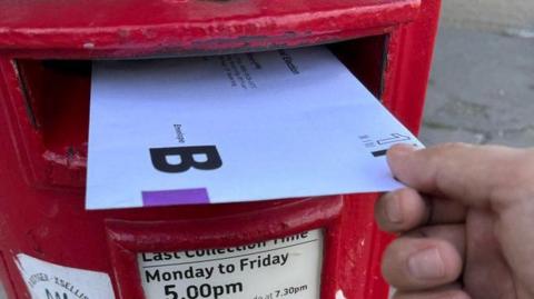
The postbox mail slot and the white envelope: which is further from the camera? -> the postbox mail slot
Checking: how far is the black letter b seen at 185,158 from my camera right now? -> approx. 20.9 inches
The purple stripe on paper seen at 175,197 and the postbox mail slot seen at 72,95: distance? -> approx. 8.2 inches
